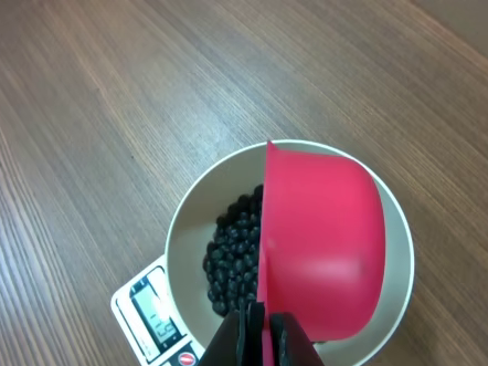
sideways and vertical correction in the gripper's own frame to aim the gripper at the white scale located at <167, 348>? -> 8.3 centimetres left; 17.6 centimetres down
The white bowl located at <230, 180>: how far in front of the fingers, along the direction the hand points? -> around 19.6 centimetres
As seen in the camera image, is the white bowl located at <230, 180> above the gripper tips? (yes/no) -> yes
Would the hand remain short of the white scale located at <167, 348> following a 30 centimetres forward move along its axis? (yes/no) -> no
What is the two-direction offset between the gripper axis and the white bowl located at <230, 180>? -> 2.7 centimetres left; 3.6 centimetres down
